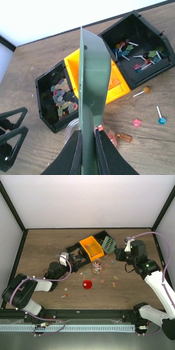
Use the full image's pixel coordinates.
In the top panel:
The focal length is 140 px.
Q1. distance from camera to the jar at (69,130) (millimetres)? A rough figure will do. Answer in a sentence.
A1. The distance from the camera to the jar at (69,130) is 270 millimetres.

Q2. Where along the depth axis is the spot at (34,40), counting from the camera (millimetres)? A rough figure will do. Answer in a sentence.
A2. The spot at (34,40) sits 774 millimetres from the camera.

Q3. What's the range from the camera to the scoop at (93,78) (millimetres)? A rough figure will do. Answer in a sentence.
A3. Along the camera's viewing axis, the scoop at (93,78) is 108 millimetres out.

